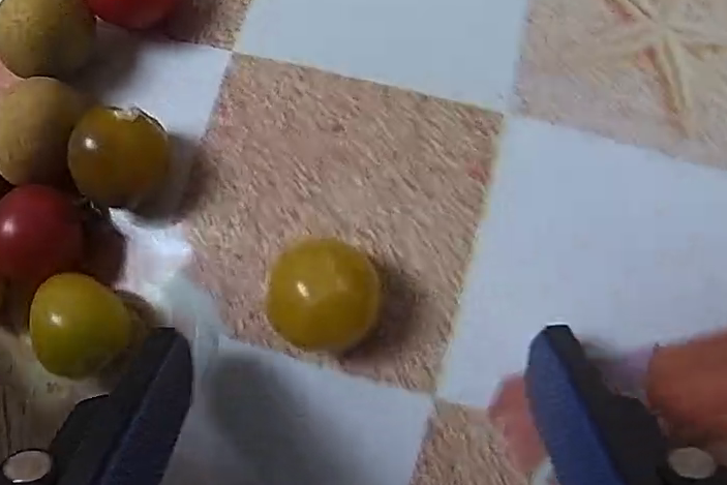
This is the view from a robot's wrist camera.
1. Which would be the incorrect pick if the instruction was 'take the one on the right in this view', the yellow cherry tomato at x=324, y=285 or the yellow-green fruit at x=42, y=24?
The yellow-green fruit
2. Which side of the photo, bottom or top, should a crop start from so that the yellow-green fruit at x=42, y=24 disappears before the yellow cherry tomato at x=324, y=285?
Top
3. Dragging the yellow-green fruit at x=42, y=24 to the left in the image: away from the centre or toward the centre?
Away from the centre
